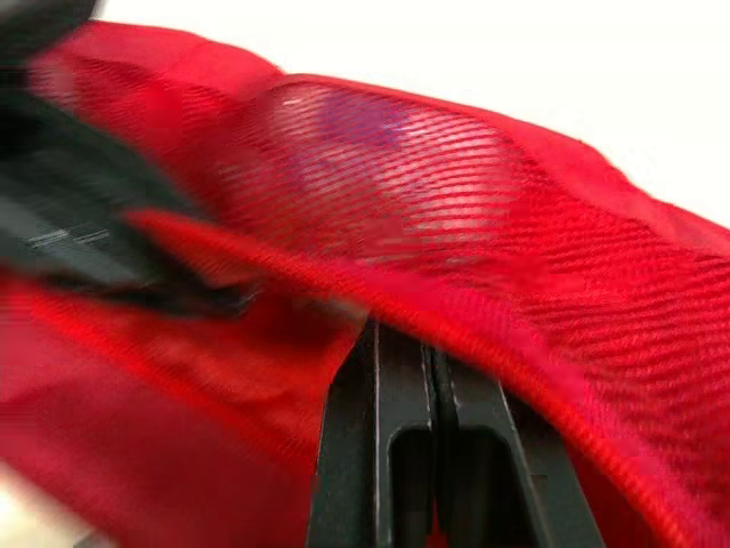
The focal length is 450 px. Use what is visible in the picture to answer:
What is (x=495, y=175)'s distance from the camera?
0.130m

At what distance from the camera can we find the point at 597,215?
0.126m

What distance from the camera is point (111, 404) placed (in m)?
0.104

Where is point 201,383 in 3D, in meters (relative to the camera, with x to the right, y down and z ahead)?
(-0.039, 0.026, 0.106)

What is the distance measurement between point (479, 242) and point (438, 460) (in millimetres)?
68

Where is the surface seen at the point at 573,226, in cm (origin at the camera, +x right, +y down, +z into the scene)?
(5.7, -1.3, 12.3)

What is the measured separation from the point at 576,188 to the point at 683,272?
37 mm

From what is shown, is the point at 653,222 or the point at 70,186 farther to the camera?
the point at 653,222

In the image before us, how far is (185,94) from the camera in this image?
154mm

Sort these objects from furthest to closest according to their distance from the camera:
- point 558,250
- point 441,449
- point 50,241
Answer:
point 558,250 → point 50,241 → point 441,449

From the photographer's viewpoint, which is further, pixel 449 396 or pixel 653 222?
pixel 653 222

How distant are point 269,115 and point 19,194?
78mm

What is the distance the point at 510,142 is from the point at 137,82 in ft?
0.424

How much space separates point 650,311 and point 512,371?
60mm

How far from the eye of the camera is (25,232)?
0.084m

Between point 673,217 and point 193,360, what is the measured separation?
0.142 meters

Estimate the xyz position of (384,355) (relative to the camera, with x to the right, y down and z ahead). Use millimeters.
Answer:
(3, 12, 67)

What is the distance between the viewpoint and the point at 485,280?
108 millimetres

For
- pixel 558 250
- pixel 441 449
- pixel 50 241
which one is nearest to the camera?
pixel 441 449

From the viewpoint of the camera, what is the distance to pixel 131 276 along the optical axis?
0.285 feet

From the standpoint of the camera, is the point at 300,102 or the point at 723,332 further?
the point at 300,102

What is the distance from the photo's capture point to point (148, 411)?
0.340 ft

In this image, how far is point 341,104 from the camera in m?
0.148
